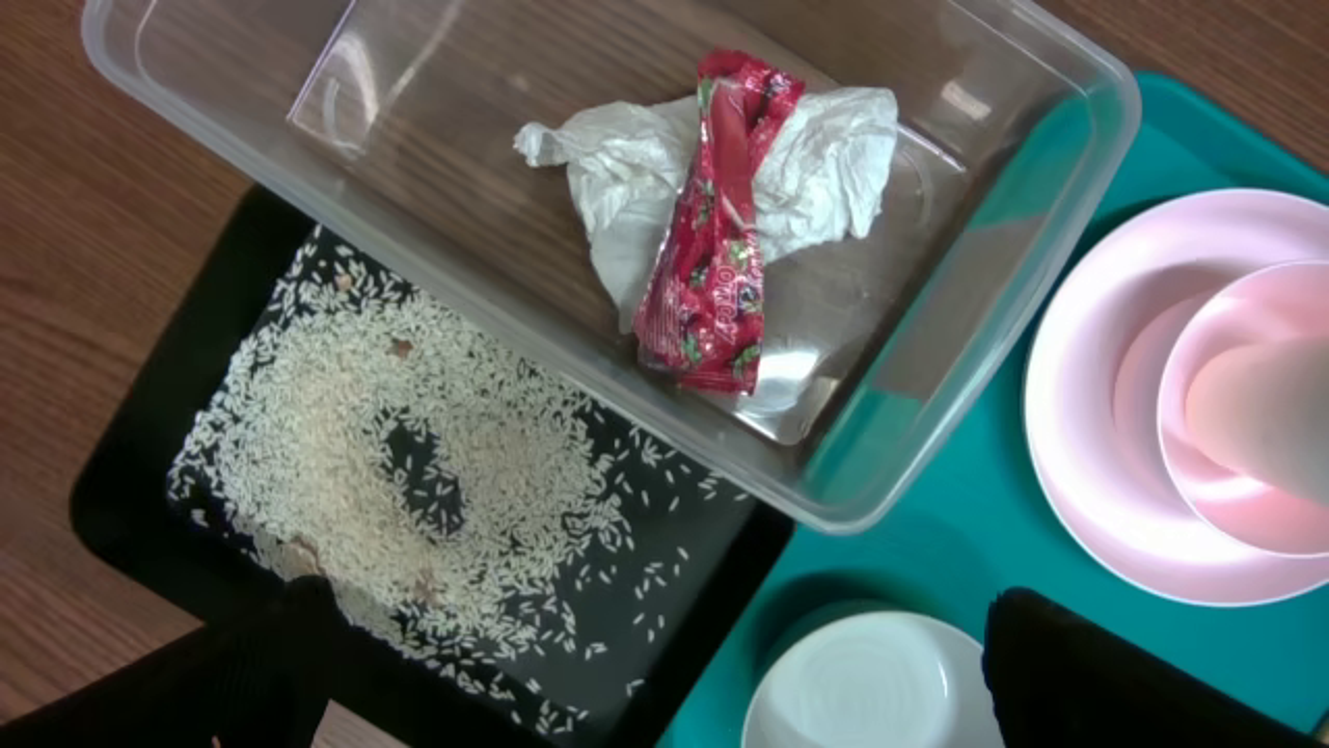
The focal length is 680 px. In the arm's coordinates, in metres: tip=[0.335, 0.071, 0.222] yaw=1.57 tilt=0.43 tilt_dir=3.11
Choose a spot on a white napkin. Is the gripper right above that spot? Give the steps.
White napkin: pixel (626, 144)
Where the gripper would land: (658, 435)
Offset right in the picture ~ -0.013 m
Offset up in the picture ~ 0.118 m
Picture right, in the arm's axes = (cos(yaw), sin(yaw)) = (cos(1.57), sin(1.57)) = (0.001, 1.000)
Picture up, in the arm's axes = (-sin(yaw), cos(yaw)) = (-1.000, 0.001)
Move = offset right * picture right + offset up * picture up = -0.013 * (0.001, 1.000) + 0.118 * (-1.000, 0.001) = (-0.118, -0.013) m
New position = tip + move = (0.335, 0.071) + (-0.118, -0.013) = (0.217, 0.058) m
Distance to move = sqrt((-0.118)**2 + (-0.013)**2) = 0.119 m
Lined up (within 0.02 m)? 0.119 >= 0.02, so no
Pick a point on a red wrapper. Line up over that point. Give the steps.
Red wrapper: pixel (698, 323)
Where the gripper would land: (658, 435)
Offset right in the picture ~ 0.016 m
Offset up in the picture ~ 0.050 m
Picture right, in the arm's axes = (cos(yaw), sin(yaw)) = (cos(1.57), sin(1.57)) = (0.001, 1.000)
Picture up, in the arm's axes = (-sin(yaw), cos(yaw)) = (-1.000, 0.001)
Move = offset right * picture right + offset up * picture up = 0.016 * (0.001, 1.000) + 0.050 * (-1.000, 0.001) = (-0.050, 0.016) m
New position = tip + move = (0.335, 0.071) + (-0.050, 0.016) = (0.285, 0.087) m
Distance to move = sqrt((-0.050)**2 + 0.016**2) = 0.052 m
Lined up to begin with (within 0.02 m)? 0.052 >= 0.02, so no
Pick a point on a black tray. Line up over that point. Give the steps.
Black tray: pixel (136, 532)
Where the gripper would land: (658, 435)
Offset right in the picture ~ -0.244 m
Offset up in the picture ~ -0.048 m
Picture right, in the arm's axes = (cos(yaw), sin(yaw)) = (cos(1.57), sin(1.57)) = (0.001, 1.000)
Picture up, in the arm's axes = (-sin(yaw), cos(yaw)) = (-1.000, 0.001)
Move = offset right * picture right + offset up * picture up = -0.244 * (0.001, 1.000) + (-0.048) * (-1.000, 0.001) = (0.048, -0.244) m
New position = tip + move = (0.335, 0.071) + (0.048, -0.244) = (0.383, -0.173) m
Distance to move = sqrt(0.048**2 + (-0.244)**2) = 0.249 m
Lined up to begin with (within 0.02 m)? 0.249 >= 0.02, so no
